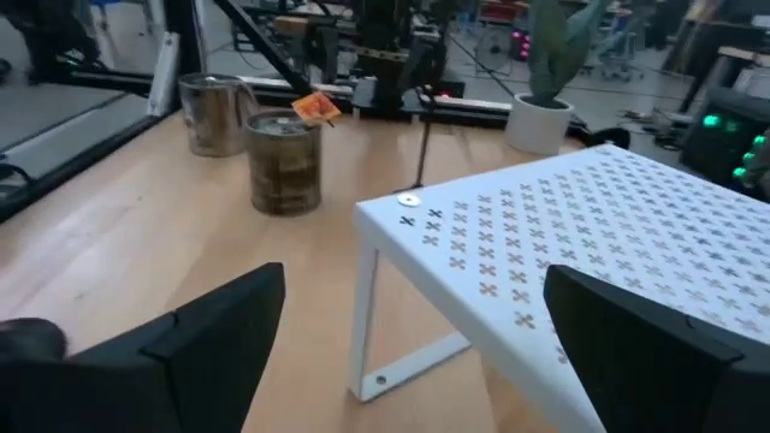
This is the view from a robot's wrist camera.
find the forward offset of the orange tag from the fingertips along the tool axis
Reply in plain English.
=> Around 32.8 centimetres forward.
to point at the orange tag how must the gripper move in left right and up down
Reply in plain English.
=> 8.3 centimetres to the left and 1.6 centimetres up, then it's aligned.
